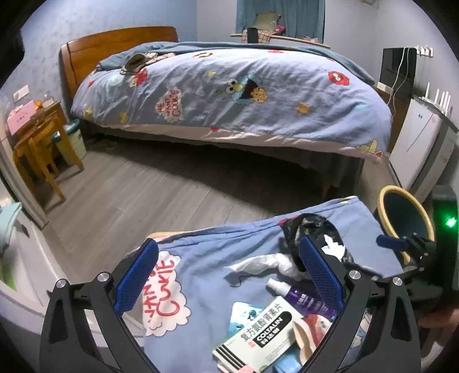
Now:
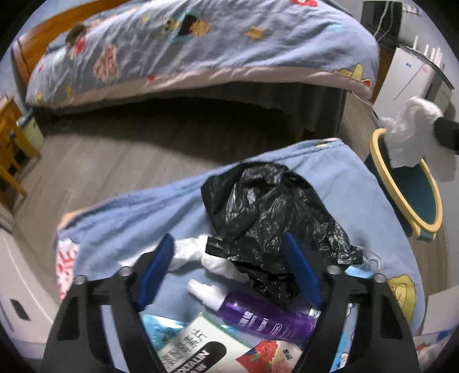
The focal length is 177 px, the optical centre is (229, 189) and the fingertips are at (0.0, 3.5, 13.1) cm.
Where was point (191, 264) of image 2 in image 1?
[269, 270]
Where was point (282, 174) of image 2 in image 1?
[323, 221]
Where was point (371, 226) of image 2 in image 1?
[372, 255]
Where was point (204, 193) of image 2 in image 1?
[283, 229]
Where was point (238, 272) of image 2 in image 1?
[299, 272]
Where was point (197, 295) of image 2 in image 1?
[273, 288]
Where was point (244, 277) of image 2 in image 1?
[301, 275]
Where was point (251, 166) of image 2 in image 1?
[307, 216]
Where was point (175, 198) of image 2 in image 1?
[258, 231]
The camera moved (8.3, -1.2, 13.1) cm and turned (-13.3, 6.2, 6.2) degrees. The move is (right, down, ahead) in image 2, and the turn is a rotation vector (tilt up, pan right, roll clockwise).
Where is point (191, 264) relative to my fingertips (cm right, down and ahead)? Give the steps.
Same point in image 1: (269, 270)
Lens distortion: too large to triangulate
Depth ≈ 16.6 cm
Right of the camera ≈ -3.9 cm
Down from the camera ≈ 7.7 cm
Offset = (right, down, depth) - fingertips = (-3.9, 7.7, 16.6) - (0.0, 3.5, 13.1) = (-3.9, 4.2, 3.5) cm
Would closing now pinch that exact spot? no
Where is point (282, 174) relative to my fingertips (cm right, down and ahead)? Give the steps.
Same point in image 1: (323, 221)
Lens distortion: too large to triangulate
Depth ≈ 16.8 cm
Right of the camera ≈ 5.2 cm
Down from the camera ≈ -1.5 cm
Offset = (right, down, depth) - fingertips = (5.2, -1.5, 16.8) - (0.0, 3.5, 13.1) = (5.2, -5.0, 3.7) cm
Would closing now pinch that exact spot? no
